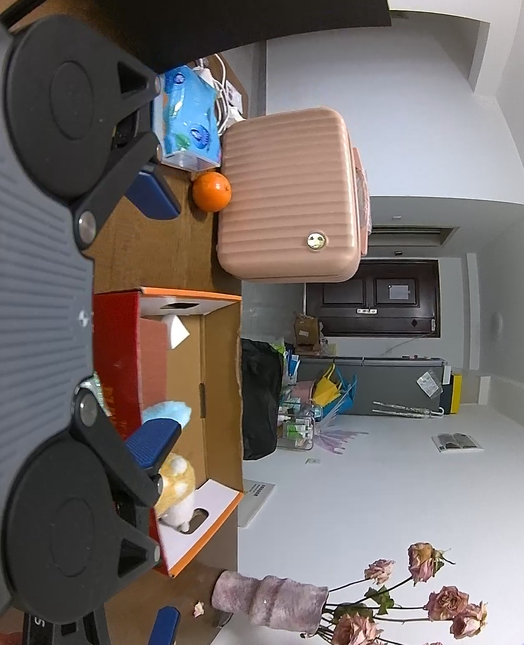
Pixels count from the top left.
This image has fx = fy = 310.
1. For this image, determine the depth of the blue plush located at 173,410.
29.7 cm
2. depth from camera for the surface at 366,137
241.6 cm
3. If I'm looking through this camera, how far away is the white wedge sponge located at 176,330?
37.9 cm
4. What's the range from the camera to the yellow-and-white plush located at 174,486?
31.5 cm
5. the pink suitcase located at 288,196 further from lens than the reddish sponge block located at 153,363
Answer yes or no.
yes
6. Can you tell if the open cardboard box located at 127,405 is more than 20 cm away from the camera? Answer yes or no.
yes
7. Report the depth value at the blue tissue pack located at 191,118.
33.3 cm
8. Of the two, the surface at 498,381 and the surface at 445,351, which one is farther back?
the surface at 445,351
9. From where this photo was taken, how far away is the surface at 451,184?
217.5 cm
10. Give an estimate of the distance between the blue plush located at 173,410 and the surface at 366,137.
297.6 cm
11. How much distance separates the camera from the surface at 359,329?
457.8 cm
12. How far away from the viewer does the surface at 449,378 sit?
260.4 cm
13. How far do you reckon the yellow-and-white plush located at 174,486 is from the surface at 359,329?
454.3 cm
